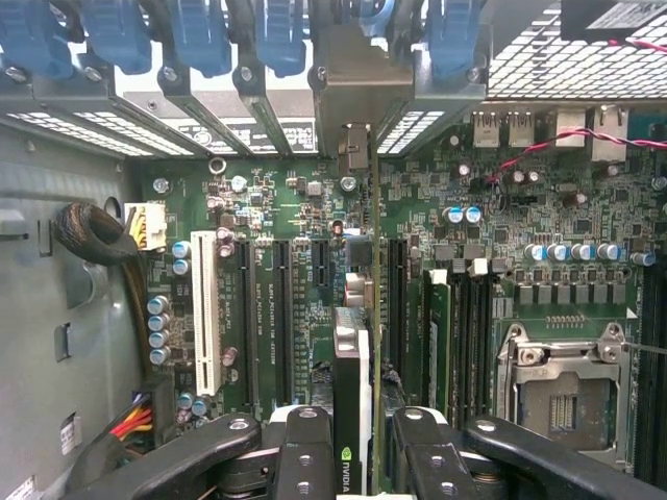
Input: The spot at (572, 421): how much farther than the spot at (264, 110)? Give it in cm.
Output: Roughly 10.1 cm.
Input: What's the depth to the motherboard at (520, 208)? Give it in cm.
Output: Roughly 22.2 cm.
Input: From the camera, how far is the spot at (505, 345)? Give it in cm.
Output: Roughly 22.7 cm.
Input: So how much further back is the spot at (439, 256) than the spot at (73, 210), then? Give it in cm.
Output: Roughly 6.1 cm.
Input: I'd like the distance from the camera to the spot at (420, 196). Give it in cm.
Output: Roughly 22.1 cm.
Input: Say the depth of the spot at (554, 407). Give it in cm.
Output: Roughly 22.9 cm.
